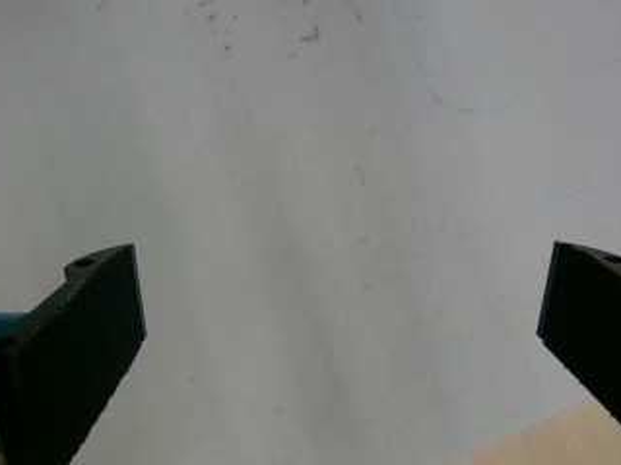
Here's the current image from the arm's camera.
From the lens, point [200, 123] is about 10.1 inches away.
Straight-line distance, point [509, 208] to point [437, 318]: 3.4 inches.
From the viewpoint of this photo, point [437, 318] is 10.3 inches away.
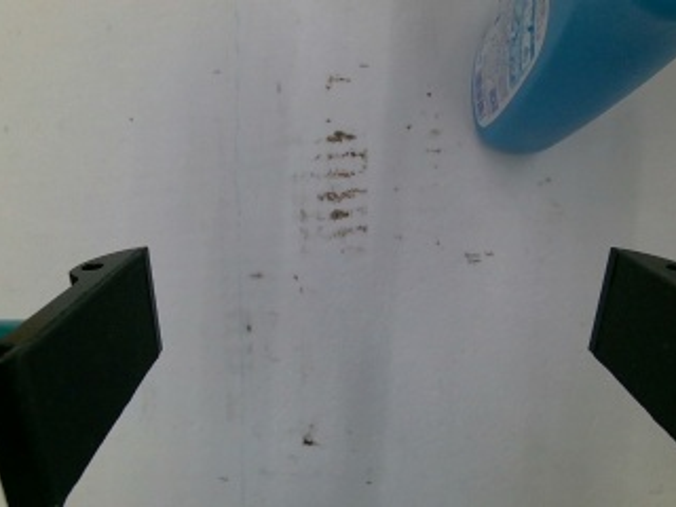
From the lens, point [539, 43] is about 6.3 inches away.
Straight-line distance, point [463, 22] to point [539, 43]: 4.6 inches.
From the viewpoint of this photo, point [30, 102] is 11.1 inches away.
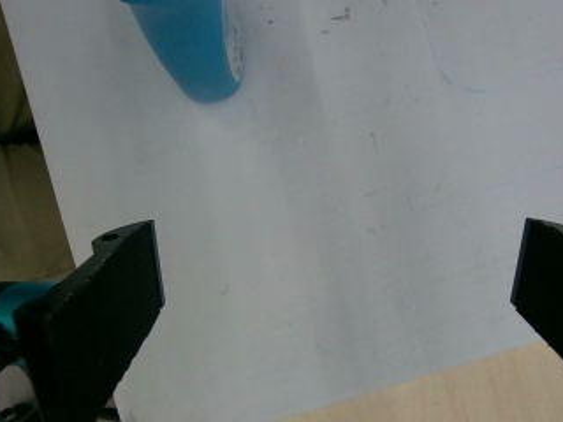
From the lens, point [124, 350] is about 3.2 inches away.
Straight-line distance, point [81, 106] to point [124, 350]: 10.1 inches.
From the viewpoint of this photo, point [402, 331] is 11.0 inches away.
